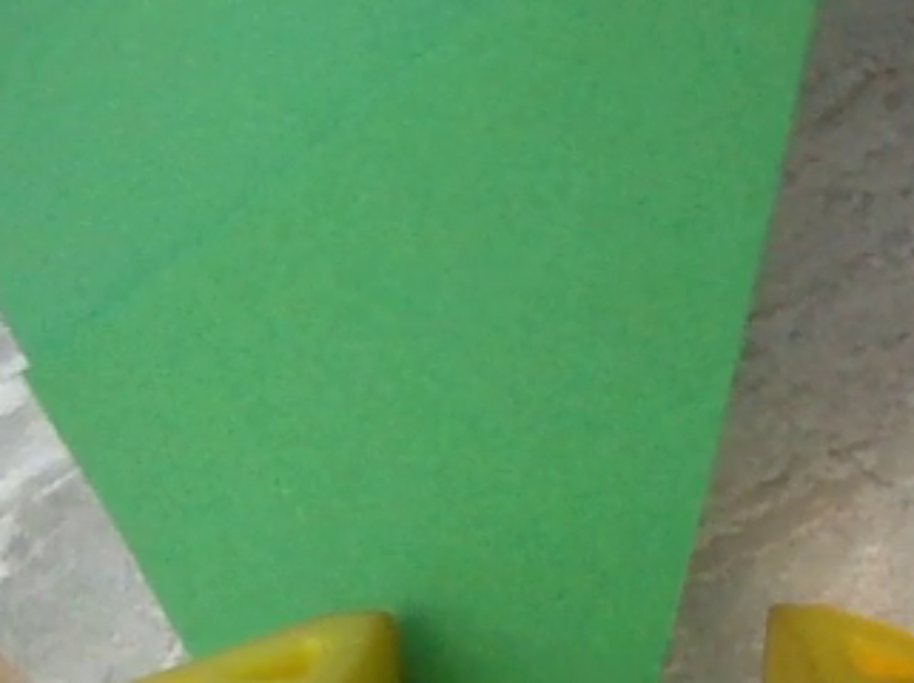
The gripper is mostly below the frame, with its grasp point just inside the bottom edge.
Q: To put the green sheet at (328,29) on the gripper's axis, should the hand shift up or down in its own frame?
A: up
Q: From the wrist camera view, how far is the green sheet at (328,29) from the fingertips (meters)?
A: 0.057
